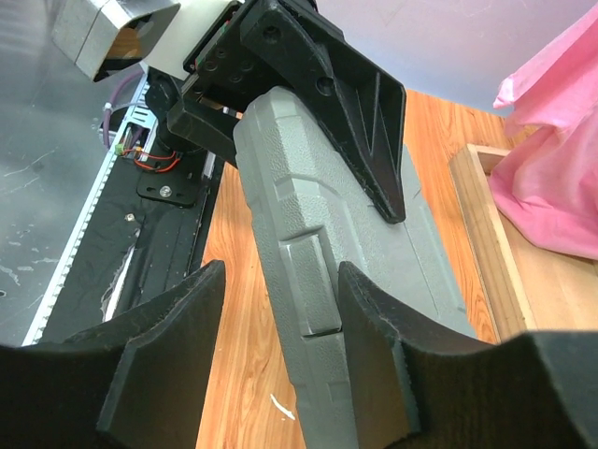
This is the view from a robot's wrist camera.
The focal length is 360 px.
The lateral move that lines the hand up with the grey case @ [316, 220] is 15 mm to the right.
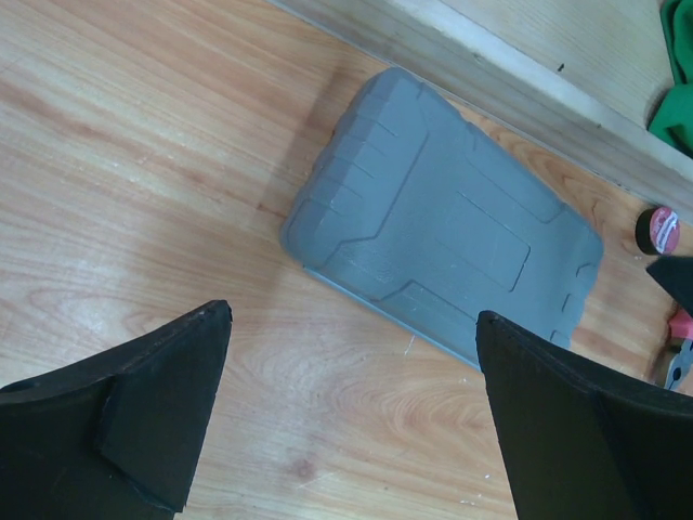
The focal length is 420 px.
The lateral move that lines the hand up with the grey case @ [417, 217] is 33 mm to the right.
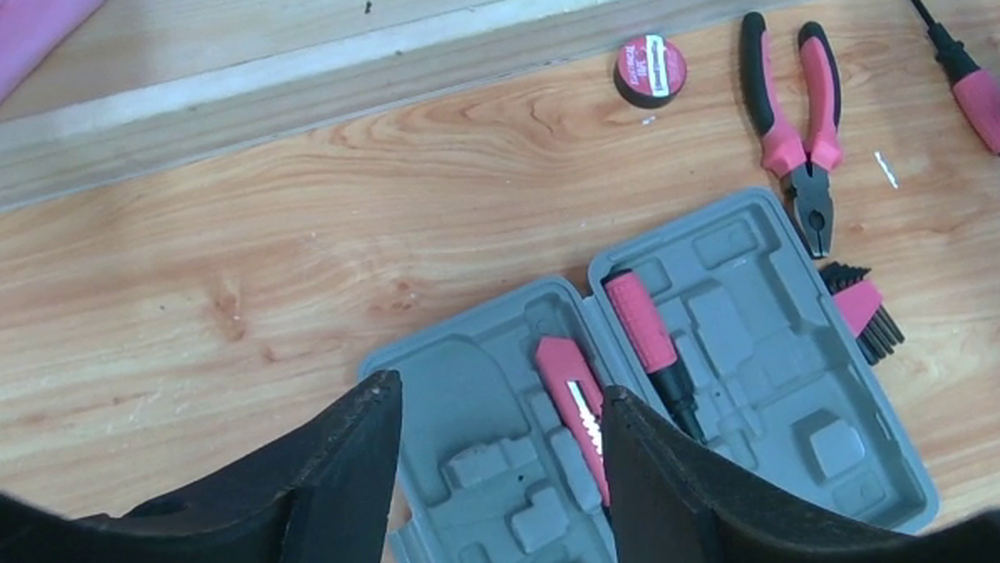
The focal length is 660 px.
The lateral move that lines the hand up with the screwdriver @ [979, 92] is 297 mm to the right.
